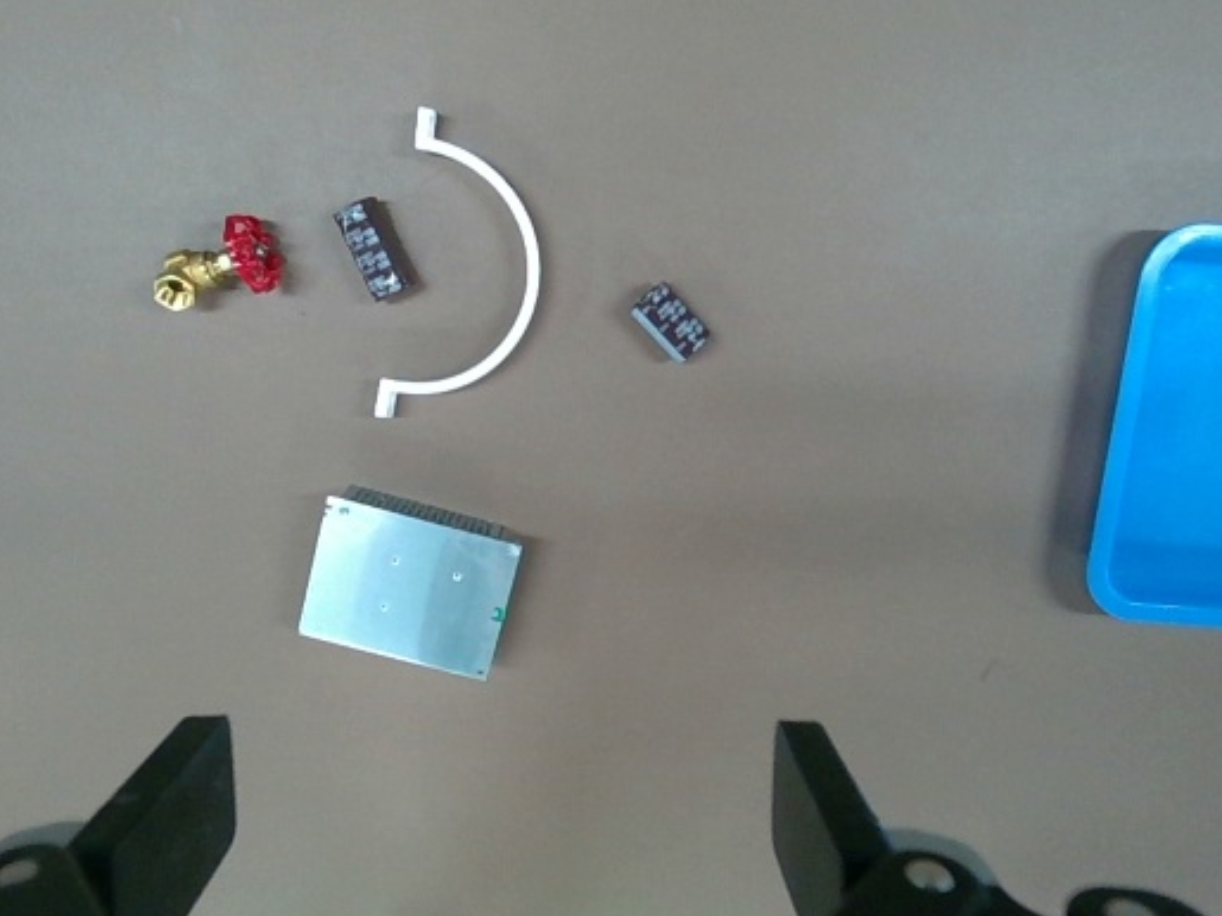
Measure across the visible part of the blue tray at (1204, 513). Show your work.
Real span: about 26.2 cm
Edges: (1199, 226), (1199, 622)
Span in pixels = 622 - 226 = 396 px
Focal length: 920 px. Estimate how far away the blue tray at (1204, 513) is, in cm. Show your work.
Depth = focal length * real span / span in pixels = 920 * 26.2 / 396 = 60.9 cm
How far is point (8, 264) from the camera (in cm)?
60.4
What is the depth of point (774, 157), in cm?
59.3
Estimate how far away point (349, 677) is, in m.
0.65
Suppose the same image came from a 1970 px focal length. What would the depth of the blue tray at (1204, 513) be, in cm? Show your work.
Depth = focal length * real span / span in pixels = 1970 * 26.2 / 396 = 130.3 cm
